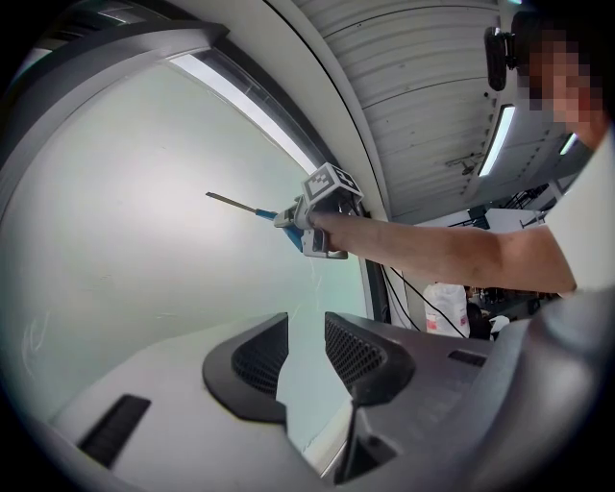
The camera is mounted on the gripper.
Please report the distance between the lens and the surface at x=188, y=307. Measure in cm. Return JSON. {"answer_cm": 19.7}
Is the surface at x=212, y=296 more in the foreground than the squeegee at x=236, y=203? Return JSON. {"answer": true}
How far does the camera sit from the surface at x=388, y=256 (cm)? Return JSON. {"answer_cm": 19.5}
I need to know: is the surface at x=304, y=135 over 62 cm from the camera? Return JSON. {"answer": true}
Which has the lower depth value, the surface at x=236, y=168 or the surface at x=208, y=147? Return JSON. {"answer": "surface at x=208, y=147"}
